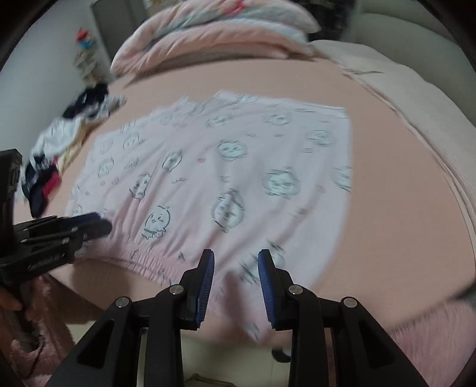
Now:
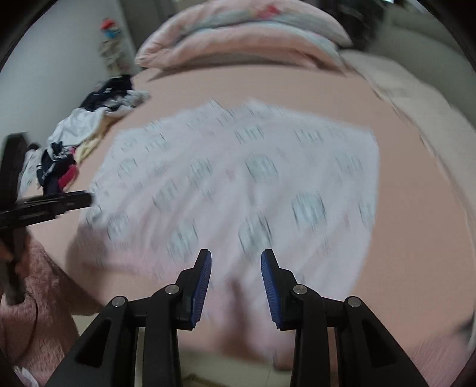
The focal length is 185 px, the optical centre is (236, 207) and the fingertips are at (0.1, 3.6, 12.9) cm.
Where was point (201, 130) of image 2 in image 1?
[174, 125]
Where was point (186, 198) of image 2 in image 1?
[161, 187]
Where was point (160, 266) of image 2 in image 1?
[138, 253]
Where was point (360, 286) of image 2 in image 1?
[340, 255]
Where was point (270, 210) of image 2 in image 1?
[242, 188]
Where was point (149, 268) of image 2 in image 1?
[128, 256]
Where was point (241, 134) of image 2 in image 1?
[211, 124]
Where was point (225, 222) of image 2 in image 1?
[198, 204]
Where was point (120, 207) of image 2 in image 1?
[99, 203]
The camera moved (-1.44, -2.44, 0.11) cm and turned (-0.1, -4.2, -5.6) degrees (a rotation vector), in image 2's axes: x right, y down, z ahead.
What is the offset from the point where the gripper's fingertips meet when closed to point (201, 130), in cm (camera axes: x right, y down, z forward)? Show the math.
In image 1: (174, 125)
Lens distortion: too large to triangulate
Depth by eye ≈ 31.4 cm
Right of the camera ≈ -6.5 cm
Down from the camera ≈ -14.0 cm
From the fingertips = (right, down, depth) - fingertips = (-6.5, -14.0, 31.4) - (0.1, 3.6, 12.9) = (-6.6, -17.6, 18.5) cm
Between the fingers? no
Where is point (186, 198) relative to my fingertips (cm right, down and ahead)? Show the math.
In image 1: (161, 187)
Lens distortion: too large to triangulate
Depth by eye ≈ 22.7 cm
Right of the camera = (x - centre x) × depth / focal length = (186 - 236) × 22.7 / 185 = -6.1 cm
Down from the camera = (y - centre y) × depth / focal length = (198 - 207) × 22.7 / 185 = -1.1 cm
From the fingertips = (right, down, depth) - fingertips = (-6.1, -1.1, 22.7) - (0.1, 3.6, 12.9) = (-6.2, -4.7, 9.8) cm
Between the fingers? no
